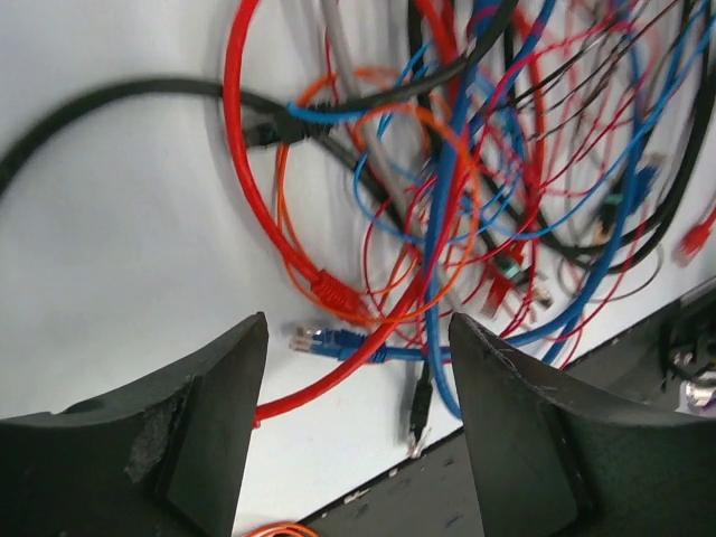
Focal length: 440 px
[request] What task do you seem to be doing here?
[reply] Picking up or sorting cables
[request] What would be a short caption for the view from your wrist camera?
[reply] Gripper above tangled colorful cables
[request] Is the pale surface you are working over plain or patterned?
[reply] Plain
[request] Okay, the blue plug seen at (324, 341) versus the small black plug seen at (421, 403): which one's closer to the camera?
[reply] The blue plug
